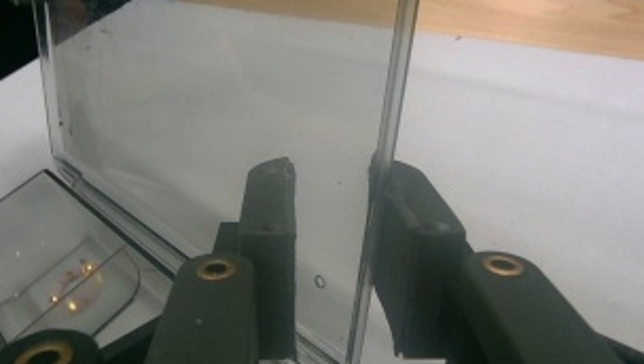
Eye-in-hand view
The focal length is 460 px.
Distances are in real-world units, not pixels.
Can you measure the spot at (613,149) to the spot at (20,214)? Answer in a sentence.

I get 10.1 in.

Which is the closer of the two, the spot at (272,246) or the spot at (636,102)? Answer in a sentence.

The spot at (272,246) is in front.

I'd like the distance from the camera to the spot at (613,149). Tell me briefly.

Roughly 7.5 in from the viewpoint.

